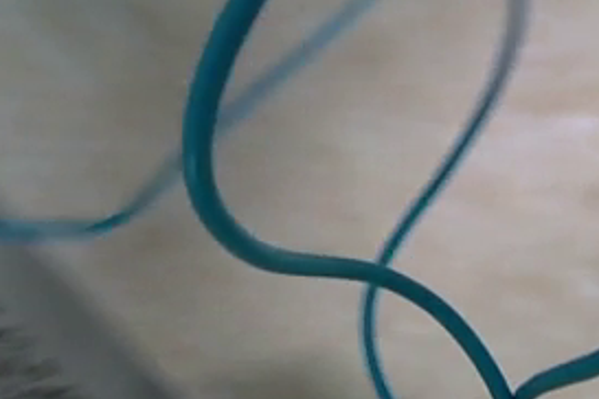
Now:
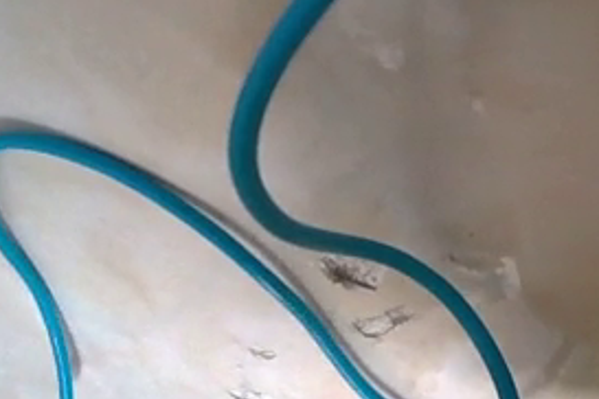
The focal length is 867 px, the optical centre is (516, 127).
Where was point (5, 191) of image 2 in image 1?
out of view
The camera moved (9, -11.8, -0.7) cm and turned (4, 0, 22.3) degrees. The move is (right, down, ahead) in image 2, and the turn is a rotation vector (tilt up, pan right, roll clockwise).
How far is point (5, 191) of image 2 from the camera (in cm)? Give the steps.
Same point in image 1: out of view, so can't triangulate
Depth by eye ≈ 10.3 cm
